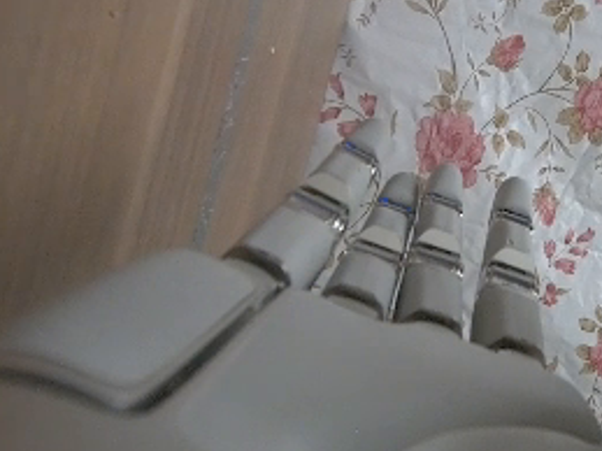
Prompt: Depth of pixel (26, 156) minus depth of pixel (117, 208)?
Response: -2 inches

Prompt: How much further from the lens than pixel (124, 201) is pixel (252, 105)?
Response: 4 inches

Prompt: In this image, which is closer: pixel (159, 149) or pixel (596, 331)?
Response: pixel (159, 149)

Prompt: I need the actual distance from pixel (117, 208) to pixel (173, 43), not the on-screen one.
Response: 3 inches

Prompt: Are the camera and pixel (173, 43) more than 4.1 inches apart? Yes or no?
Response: yes

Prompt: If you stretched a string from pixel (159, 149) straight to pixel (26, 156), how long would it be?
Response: 3 inches

